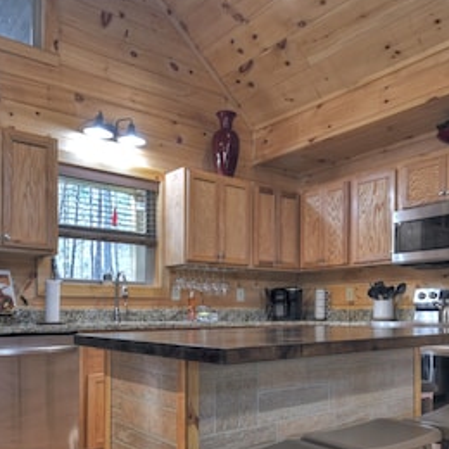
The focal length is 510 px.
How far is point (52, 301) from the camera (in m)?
3.432
